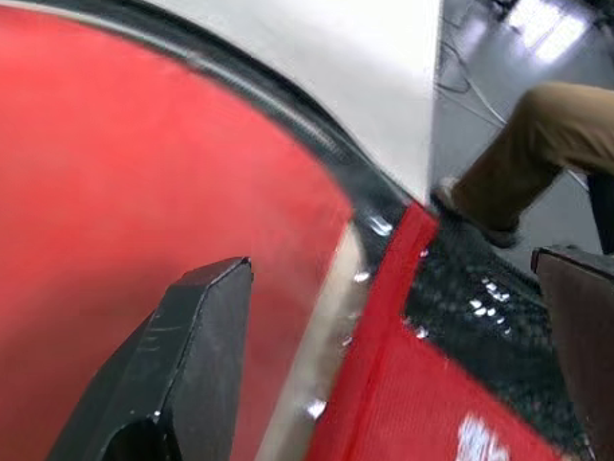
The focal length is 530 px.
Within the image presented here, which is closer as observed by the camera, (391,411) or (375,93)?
(391,411)

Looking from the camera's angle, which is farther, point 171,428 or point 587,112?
point 587,112

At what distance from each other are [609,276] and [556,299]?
0.060ft

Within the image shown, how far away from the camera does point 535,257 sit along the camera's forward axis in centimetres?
11.0

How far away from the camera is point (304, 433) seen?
0.13 meters

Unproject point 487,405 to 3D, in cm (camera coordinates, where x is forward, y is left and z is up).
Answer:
(14.3, -4.9, -4.8)

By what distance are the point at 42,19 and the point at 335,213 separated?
0.366 ft

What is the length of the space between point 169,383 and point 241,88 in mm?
145

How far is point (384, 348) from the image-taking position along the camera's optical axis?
14.4 centimetres

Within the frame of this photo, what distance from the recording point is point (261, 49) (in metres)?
0.22

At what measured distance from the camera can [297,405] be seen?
5.38 inches

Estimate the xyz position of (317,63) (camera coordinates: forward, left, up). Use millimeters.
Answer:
(233, -5, 74)

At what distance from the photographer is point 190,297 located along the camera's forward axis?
0.263ft

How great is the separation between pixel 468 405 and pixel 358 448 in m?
0.04

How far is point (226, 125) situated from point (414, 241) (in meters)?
0.07

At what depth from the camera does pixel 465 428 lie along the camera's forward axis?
13.8 cm

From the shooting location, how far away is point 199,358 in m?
0.07

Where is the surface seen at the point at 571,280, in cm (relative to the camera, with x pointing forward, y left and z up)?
(9.0, -4.6, -0.9)

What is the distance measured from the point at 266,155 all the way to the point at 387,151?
0.06 m

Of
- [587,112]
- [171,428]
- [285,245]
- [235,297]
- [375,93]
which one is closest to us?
[171,428]

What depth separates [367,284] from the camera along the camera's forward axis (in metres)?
0.16

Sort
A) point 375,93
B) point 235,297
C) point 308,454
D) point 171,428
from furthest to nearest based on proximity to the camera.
point 375,93 > point 308,454 > point 235,297 > point 171,428

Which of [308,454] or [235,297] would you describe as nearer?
[235,297]
